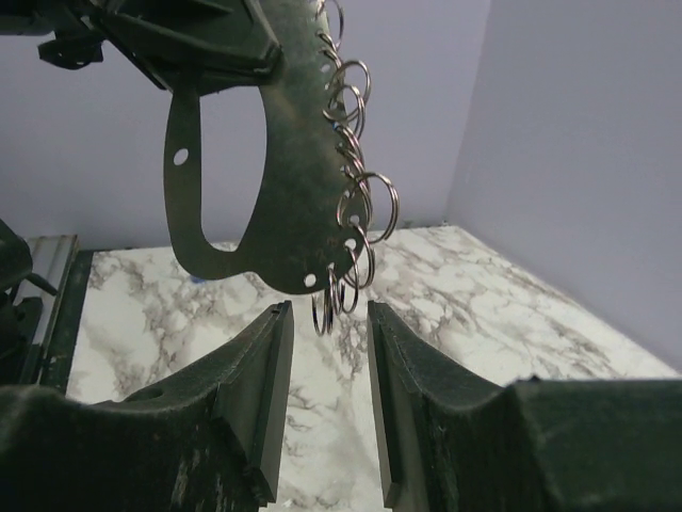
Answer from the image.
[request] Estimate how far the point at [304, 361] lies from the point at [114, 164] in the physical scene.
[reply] 0.450 meters
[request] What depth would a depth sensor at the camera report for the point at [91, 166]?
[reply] 0.647 meters
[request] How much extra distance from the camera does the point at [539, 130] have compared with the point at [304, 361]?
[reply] 0.233 meters
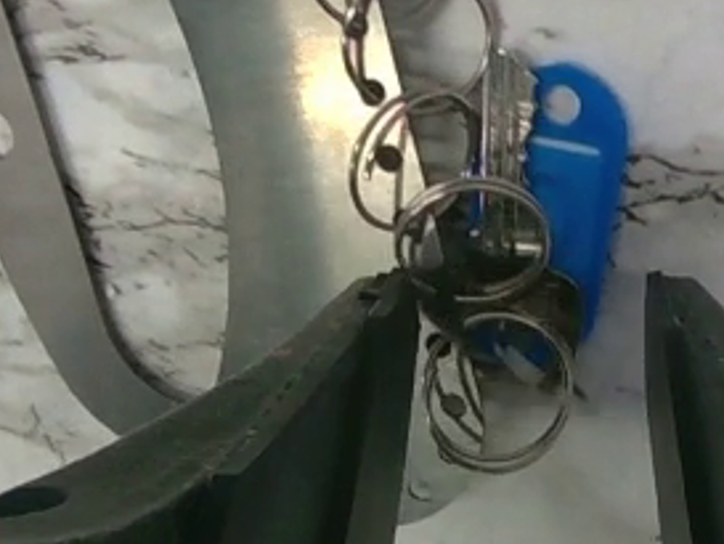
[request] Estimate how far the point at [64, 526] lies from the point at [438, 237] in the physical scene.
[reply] 0.095 meters
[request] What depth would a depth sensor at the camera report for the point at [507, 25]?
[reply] 0.152 meters
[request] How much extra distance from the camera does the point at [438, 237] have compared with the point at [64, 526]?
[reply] 0.088 meters
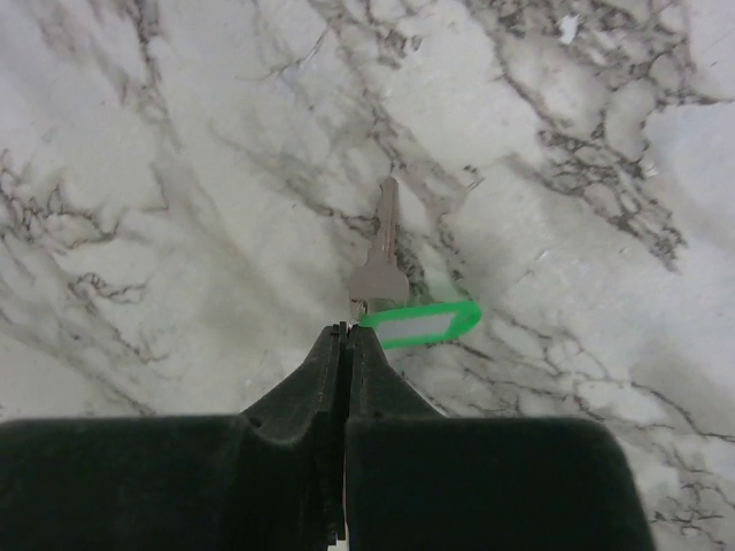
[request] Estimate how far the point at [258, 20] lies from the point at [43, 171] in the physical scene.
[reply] 0.107 meters
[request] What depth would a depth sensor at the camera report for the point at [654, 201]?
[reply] 0.156 meters
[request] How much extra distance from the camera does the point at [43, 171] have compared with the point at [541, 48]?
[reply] 0.031 meters
